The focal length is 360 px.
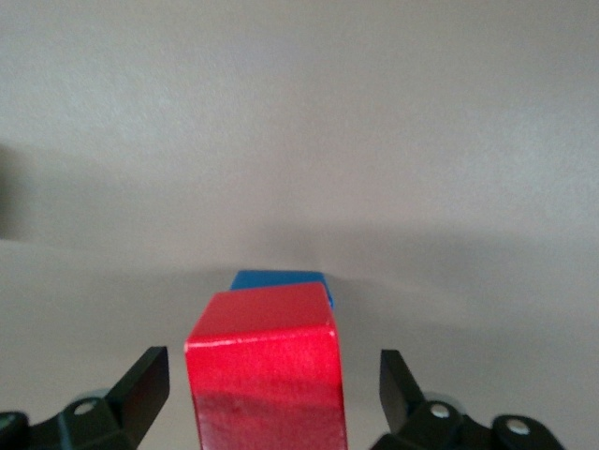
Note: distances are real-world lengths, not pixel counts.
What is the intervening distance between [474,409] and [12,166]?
303mm

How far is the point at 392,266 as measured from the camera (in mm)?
208

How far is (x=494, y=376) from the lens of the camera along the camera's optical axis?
8.55 inches

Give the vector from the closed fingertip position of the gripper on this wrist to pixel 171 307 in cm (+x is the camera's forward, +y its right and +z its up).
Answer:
(4.4, -6.4, 1.3)

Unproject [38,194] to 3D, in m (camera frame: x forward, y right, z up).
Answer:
(0.199, -0.146, 0.018)

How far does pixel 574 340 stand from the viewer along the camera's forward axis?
0.707 ft

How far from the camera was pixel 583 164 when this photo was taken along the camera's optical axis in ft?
0.667

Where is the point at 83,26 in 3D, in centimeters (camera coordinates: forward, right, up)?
(19.0, -11.6, 10.6)

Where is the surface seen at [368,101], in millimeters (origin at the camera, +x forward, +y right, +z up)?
(197, 36, 68)

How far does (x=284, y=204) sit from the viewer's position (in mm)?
202

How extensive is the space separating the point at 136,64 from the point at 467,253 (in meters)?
0.212

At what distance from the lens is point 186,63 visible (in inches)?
7.61

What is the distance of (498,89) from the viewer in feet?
0.649

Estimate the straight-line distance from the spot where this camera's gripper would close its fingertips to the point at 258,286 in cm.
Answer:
3.8

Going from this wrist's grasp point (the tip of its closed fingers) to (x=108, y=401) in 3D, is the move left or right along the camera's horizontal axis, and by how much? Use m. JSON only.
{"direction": "left", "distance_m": 0.049}

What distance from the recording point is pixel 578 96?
19.9 centimetres

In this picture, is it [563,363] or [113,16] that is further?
[563,363]

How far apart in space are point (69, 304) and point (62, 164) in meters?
0.079

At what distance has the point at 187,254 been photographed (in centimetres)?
20.5

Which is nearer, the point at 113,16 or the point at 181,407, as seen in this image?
the point at 113,16

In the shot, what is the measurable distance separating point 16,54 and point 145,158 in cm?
8.5

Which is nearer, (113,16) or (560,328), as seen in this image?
(113,16)

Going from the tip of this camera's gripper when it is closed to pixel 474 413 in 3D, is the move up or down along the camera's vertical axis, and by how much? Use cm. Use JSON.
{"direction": "down", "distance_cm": 5.5}

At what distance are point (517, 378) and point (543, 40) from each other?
194 mm
